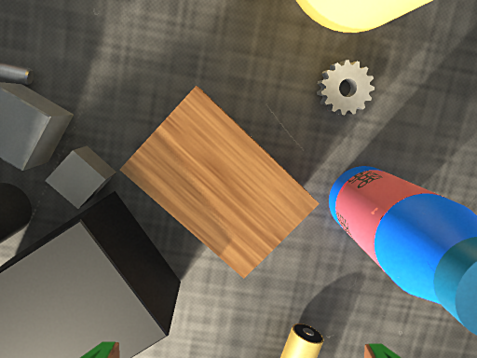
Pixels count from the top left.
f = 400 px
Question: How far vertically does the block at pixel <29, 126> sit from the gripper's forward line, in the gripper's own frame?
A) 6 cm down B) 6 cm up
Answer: B) 6 cm up

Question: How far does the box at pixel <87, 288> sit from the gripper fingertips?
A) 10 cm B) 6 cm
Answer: A) 10 cm

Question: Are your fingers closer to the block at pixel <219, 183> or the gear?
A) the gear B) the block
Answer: B) the block

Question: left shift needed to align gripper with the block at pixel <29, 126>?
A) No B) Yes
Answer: B) Yes

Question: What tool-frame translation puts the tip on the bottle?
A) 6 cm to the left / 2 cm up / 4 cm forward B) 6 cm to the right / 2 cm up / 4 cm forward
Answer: B) 6 cm to the right / 2 cm up / 4 cm forward

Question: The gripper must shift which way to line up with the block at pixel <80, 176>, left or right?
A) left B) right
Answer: A) left

